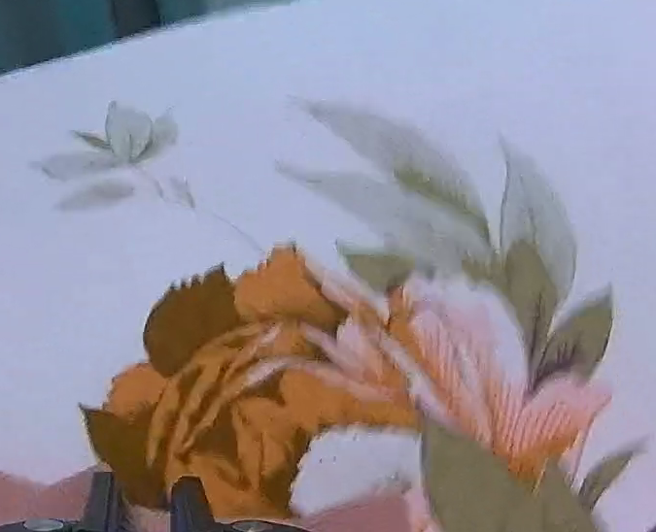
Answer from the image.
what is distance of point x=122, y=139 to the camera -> About 26.0cm.
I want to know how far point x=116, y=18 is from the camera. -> About 102.4cm.
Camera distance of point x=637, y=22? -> About 32.3cm.
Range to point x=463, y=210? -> About 22.2cm.
